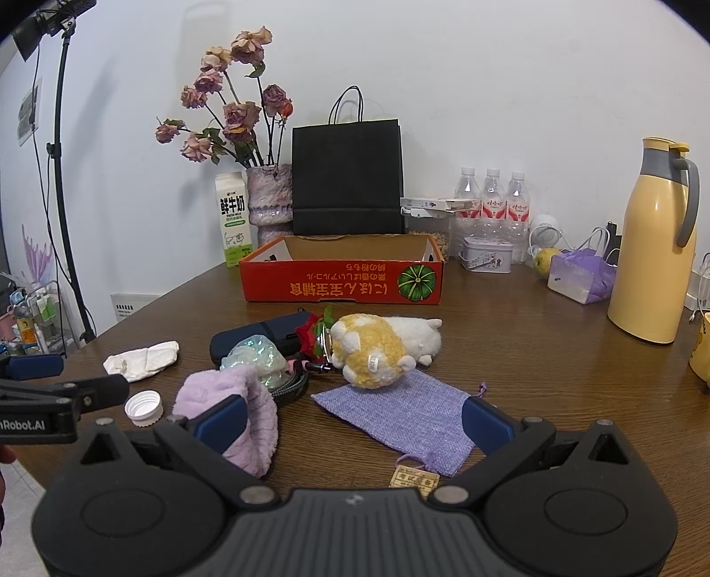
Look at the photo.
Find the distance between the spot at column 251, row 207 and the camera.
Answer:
~75.0 cm
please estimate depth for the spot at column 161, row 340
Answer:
~43.1 cm
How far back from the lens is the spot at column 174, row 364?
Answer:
~37.1 cm
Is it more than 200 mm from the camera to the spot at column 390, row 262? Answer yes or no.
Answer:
yes
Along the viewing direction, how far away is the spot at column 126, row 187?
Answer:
~94.1 cm
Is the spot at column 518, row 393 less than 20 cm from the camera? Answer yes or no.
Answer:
no
